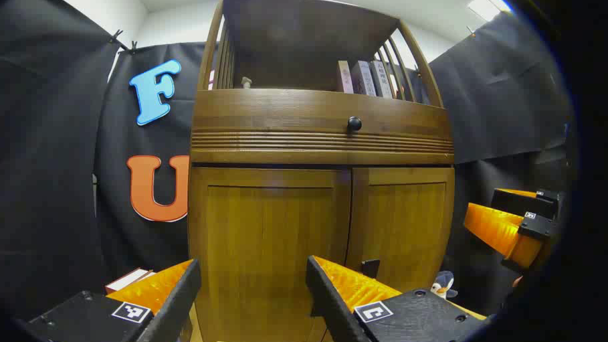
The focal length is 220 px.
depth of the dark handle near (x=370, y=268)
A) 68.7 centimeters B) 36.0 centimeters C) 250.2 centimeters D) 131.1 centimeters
B) 36.0 centimeters
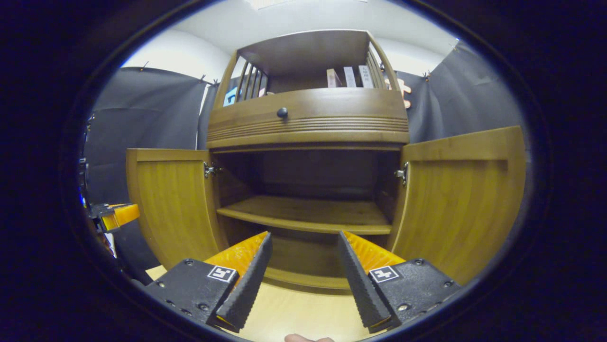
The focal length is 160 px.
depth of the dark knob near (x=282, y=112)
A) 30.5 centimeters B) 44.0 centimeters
A) 30.5 centimeters
